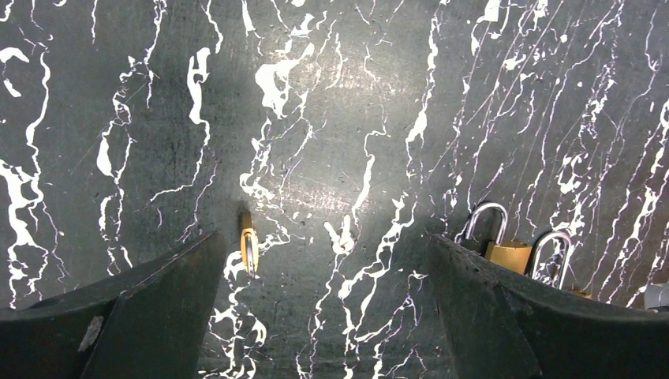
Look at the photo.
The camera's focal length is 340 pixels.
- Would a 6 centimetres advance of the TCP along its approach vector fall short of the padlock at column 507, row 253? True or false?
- True.
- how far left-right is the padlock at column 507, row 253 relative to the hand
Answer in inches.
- Right 7.2 inches.
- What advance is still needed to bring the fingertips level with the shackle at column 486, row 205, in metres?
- About 0.122 metres.
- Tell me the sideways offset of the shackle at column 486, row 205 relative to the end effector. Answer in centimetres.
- Right 15.7 centimetres.
